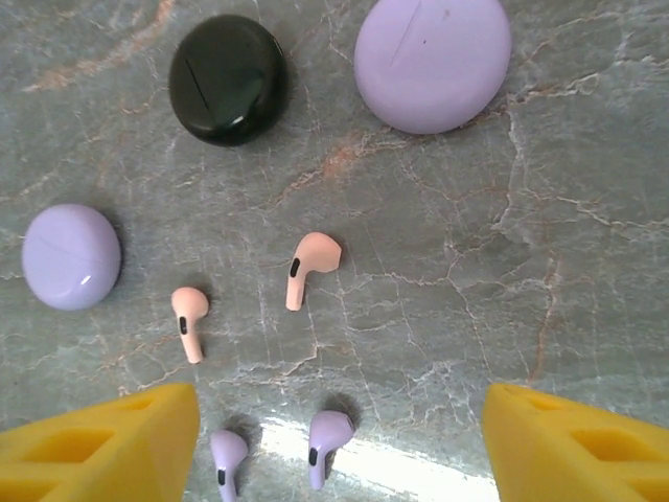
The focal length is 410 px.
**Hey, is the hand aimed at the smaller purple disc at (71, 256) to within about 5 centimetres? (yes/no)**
no

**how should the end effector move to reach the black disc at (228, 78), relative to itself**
4.1 centimetres left, 6.3 centimetres up and 9.3 centimetres forward

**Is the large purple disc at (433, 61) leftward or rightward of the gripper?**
right

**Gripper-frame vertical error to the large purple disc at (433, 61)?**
6.9 centimetres up

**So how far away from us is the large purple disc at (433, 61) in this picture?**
around 12.4 centimetres

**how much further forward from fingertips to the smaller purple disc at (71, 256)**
around 9.0 centimetres

